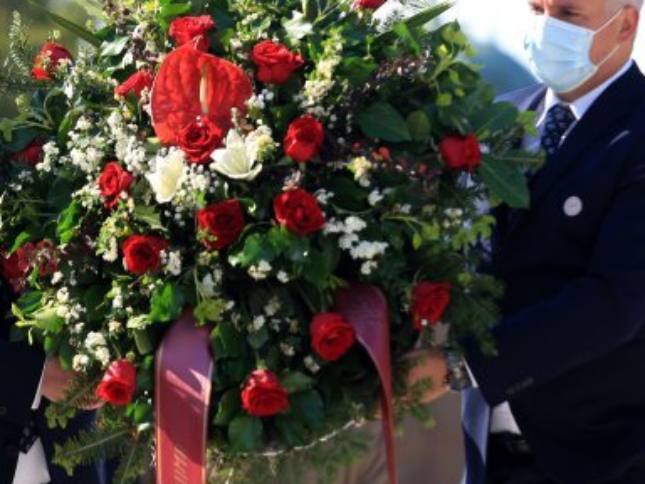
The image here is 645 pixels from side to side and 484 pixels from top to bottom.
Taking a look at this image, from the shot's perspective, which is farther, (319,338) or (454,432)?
(454,432)

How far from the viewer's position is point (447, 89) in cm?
533

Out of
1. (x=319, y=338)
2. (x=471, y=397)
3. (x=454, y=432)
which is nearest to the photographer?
(x=319, y=338)

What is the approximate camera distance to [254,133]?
5.05 meters

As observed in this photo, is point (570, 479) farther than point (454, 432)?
No

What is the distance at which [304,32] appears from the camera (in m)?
5.22

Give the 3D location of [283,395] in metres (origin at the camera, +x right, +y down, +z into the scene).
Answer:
(-0.09, 0.35, 4.99)

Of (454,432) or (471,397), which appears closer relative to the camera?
(471,397)

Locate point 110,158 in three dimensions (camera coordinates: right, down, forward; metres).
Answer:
(-0.51, -0.20, 5.29)

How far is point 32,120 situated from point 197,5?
21.0 inches

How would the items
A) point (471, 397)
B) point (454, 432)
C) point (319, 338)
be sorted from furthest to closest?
point (454, 432) → point (471, 397) → point (319, 338)

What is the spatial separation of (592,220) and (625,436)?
1.83 ft

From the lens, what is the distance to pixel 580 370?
18.4 feet

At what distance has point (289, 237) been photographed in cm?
499

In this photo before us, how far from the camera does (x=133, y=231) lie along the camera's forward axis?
5152 millimetres

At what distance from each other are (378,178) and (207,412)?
68 centimetres

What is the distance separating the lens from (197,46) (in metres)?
5.21

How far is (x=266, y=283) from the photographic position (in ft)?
16.7

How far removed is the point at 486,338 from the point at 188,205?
813 millimetres

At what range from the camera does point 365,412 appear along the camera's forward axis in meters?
5.21

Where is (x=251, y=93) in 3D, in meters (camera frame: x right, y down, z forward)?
(-0.17, -0.35, 5.13)

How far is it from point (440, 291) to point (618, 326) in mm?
553

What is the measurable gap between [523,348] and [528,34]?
0.91 m
